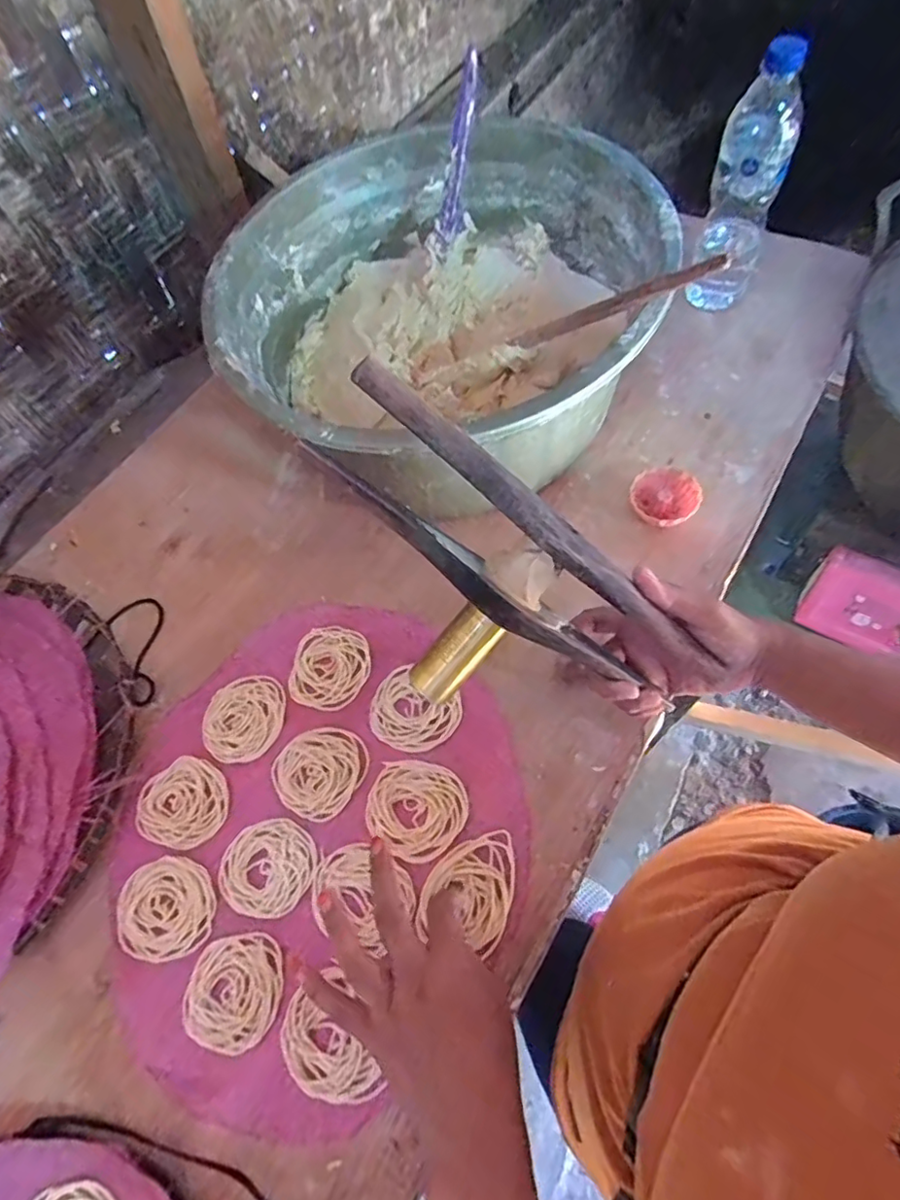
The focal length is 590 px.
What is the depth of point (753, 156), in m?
0.55
